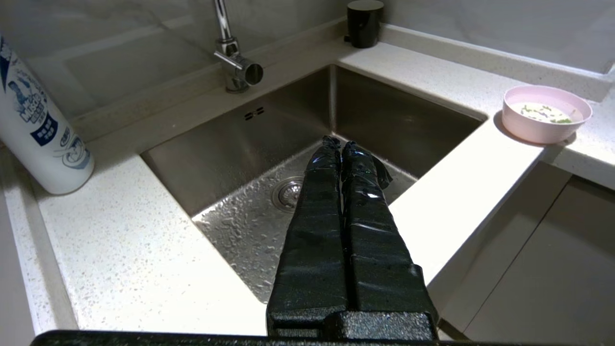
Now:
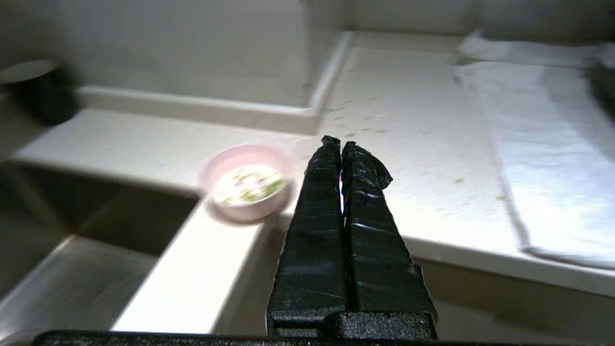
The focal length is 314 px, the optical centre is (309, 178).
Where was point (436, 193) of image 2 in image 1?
[473, 182]
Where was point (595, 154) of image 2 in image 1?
out of view
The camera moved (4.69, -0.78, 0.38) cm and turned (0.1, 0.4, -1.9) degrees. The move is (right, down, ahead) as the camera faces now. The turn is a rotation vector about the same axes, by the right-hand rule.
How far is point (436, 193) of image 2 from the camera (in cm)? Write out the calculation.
Same point in image 1: (473, 182)
Lens distortion: small
Corrected for the turn = (473, 182) rotated by (-0.1, -0.4, 1.9) degrees = (470, 188)
Disparity in x = 470 - 436 = 34 px
Pixels from centre = 470 - 309 = 161 px
Depth = (focal length * move right - pixels from centre * move ahead) / disparity = (314 * 4.69 - 161 * 0.38) / 34 = (1472.66 - 61.18) / 34 = 1411.48 / 34 = 41.5 cm
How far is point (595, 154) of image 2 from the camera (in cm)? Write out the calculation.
Same point in image 1: out of view, so can't triangulate
Estimated depth: about 45.7 cm
